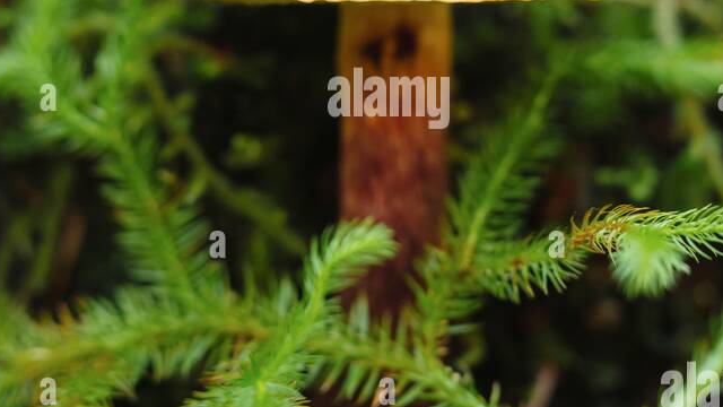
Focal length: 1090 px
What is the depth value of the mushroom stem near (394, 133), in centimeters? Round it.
About 15 centimeters.
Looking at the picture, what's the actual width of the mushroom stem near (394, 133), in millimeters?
About 14 millimeters.
